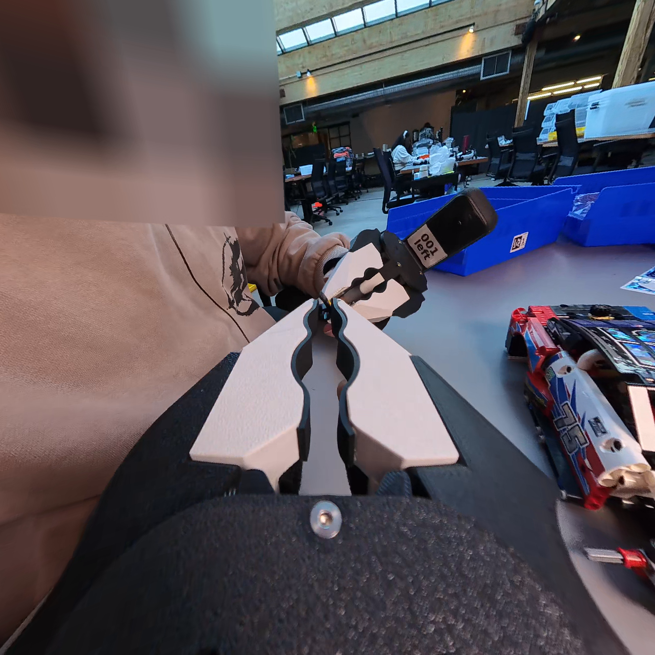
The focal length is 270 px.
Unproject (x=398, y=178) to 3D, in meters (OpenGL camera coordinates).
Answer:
(0.723, 1.518, -2.808)

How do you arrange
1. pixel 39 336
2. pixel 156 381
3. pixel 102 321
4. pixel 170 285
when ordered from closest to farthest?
pixel 39 336, pixel 102 321, pixel 156 381, pixel 170 285

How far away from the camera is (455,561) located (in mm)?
45

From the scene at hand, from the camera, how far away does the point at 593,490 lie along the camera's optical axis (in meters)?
0.15

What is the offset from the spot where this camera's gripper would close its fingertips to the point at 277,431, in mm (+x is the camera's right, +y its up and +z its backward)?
(-13, -41, 84)

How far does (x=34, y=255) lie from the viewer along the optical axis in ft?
0.53

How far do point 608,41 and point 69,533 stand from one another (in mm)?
8773

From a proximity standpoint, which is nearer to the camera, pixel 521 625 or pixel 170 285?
pixel 521 625

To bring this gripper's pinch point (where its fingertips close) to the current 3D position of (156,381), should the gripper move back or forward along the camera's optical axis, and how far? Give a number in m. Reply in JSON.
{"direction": "forward", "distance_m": 0.060}

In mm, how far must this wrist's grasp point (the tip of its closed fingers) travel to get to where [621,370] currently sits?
176

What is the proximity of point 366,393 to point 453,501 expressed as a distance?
0.107ft

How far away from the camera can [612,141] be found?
2537mm

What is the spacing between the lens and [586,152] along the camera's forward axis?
2.84m

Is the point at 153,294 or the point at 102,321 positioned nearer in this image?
the point at 102,321

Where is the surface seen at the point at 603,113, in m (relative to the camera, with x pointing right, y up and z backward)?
(3.019, 2.340, -3.008)

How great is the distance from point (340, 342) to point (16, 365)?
18.4 centimetres

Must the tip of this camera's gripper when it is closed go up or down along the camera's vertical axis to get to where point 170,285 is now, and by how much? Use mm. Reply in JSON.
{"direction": "up", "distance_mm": 23}

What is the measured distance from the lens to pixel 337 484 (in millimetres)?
197

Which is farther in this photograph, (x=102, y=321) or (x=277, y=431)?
(x=102, y=321)

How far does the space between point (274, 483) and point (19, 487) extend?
0.610ft

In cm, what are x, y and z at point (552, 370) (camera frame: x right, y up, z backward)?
(17.3, -3.3, -21.2)

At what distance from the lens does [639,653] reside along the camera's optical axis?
116mm

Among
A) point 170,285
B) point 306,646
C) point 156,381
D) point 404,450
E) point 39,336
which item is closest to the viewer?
point 306,646

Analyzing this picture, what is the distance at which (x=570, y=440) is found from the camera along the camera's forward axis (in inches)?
7.05

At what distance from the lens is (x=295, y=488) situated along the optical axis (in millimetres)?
198

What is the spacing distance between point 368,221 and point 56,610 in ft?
15.33

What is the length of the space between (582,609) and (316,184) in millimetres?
5100
